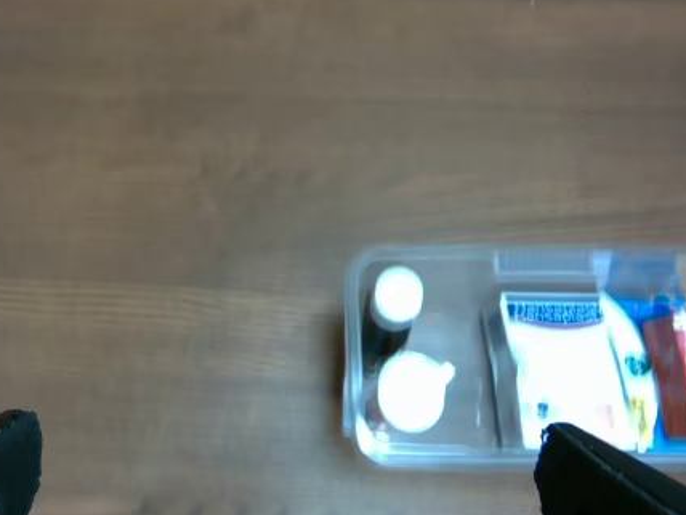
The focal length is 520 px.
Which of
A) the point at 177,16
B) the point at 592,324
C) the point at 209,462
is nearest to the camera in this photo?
the point at 209,462

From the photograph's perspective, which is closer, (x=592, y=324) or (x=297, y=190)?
(x=592, y=324)

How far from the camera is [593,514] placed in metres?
0.084

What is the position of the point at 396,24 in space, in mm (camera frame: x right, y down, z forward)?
(56, -248, 562)

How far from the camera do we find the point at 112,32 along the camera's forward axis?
520 millimetres

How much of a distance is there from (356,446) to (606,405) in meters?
0.177

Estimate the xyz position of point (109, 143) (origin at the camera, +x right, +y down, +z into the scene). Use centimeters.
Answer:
(-21.9, -10.7, 46.8)

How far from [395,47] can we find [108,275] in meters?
0.366

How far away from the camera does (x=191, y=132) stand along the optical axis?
19.01 inches

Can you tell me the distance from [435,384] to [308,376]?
15.4 cm

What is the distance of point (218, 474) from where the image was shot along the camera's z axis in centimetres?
37.1

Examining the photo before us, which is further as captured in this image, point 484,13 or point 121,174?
point 484,13

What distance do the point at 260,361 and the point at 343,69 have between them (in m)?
0.306

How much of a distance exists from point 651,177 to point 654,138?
46mm

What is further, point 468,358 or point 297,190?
point 297,190

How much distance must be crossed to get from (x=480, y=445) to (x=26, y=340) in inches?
14.24

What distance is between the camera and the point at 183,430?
0.379 metres

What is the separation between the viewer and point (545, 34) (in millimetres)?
577

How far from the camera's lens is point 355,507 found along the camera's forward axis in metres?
0.374

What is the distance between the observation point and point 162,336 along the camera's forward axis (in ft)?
1.326

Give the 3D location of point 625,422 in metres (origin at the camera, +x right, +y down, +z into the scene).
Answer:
(0.193, 0.114, 0.378)

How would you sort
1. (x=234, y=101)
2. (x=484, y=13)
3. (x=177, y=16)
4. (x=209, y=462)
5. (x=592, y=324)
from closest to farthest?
(x=209, y=462) < (x=592, y=324) < (x=234, y=101) < (x=177, y=16) < (x=484, y=13)

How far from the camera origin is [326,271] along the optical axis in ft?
1.451
